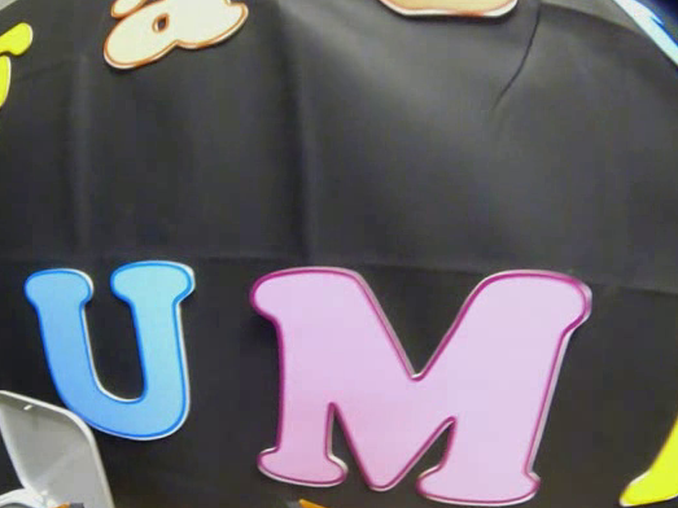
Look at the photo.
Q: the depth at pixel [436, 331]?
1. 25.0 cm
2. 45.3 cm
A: 2.
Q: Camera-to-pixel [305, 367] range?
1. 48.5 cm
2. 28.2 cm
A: 1.
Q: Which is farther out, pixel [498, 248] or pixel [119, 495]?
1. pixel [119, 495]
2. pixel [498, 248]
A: 1.
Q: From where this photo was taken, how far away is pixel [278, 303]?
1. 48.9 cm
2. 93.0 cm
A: 1.
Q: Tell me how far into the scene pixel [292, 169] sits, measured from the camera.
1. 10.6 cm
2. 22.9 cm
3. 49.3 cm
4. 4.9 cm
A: 3.
